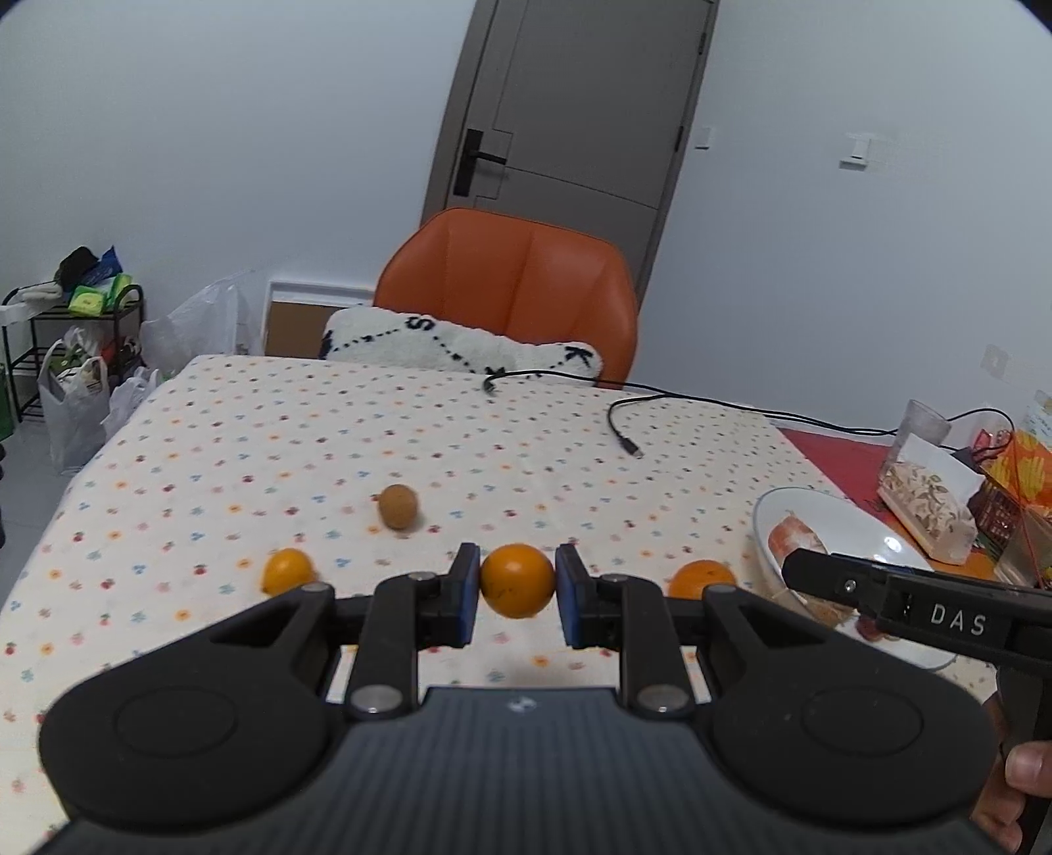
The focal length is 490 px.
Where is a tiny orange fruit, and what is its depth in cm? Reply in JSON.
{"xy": [290, 568], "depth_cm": 21.3}
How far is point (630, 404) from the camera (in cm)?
56.0
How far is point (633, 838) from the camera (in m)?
0.036
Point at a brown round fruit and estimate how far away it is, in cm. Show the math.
Location: (396, 506)
Opposite edges: (398, 484), (398, 529)
Size in the image = 529 - 484 = 45 px
Real size ~ 2.7 cm
Depth = focal length * real size / size in the image = 490 * 2.7 / 45 = 29.4 cm
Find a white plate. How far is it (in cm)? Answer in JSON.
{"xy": [841, 527], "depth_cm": 36.0}
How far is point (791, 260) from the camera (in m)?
1.115
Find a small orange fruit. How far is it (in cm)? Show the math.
Location: (517, 580)
Opposite edges: (517, 543), (517, 618)
Size in the image = 618 - 543 = 75 px
Real size ~ 2.2 cm
Depth = focal length * real size / size in the image = 490 * 2.2 / 75 = 14.4 cm
